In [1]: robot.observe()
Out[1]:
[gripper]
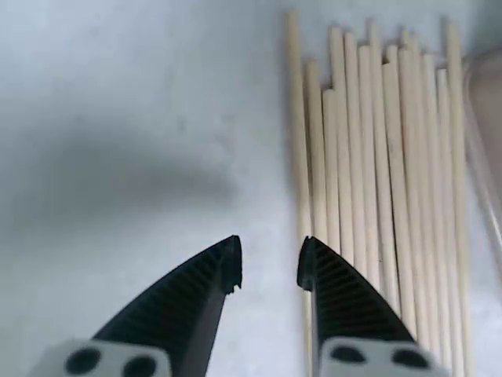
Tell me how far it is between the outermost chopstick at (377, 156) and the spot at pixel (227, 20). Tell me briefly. Approximately 8.8 cm.
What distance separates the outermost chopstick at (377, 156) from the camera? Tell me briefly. Roughly 16.2 cm from the viewpoint.
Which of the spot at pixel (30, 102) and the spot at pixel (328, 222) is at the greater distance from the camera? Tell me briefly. The spot at pixel (328, 222) sits farther back.
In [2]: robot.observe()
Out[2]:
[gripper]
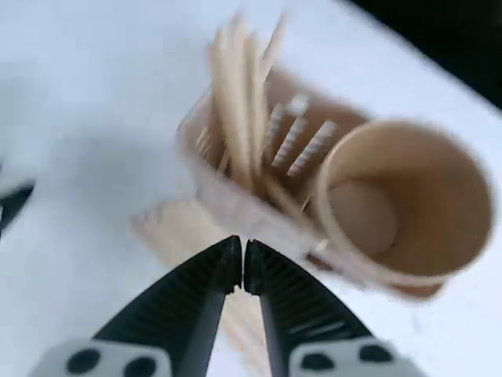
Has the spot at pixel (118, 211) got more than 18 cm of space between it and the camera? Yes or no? yes
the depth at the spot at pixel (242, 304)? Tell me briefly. The spot at pixel (242, 304) sits about 30.7 cm away.
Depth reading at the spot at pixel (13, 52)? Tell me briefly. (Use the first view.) 13.2 cm.
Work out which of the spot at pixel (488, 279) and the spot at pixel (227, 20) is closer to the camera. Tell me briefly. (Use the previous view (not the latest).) The nearer one is the spot at pixel (227, 20).
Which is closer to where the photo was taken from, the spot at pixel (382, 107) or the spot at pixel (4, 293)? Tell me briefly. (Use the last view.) The spot at pixel (4, 293).
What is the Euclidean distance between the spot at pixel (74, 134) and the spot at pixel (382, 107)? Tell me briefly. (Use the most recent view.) It's about 29.7 cm.
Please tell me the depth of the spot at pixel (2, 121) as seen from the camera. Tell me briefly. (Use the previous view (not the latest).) I'd say 13.3 cm.
